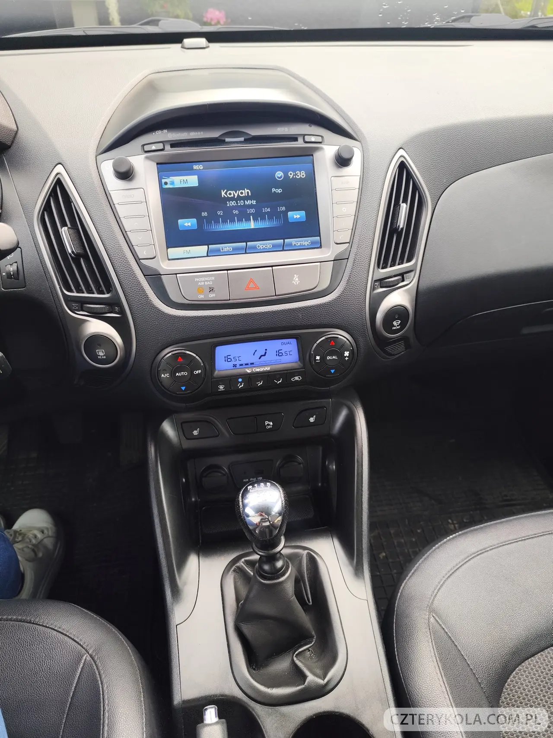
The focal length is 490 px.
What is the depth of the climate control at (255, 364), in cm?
48.4
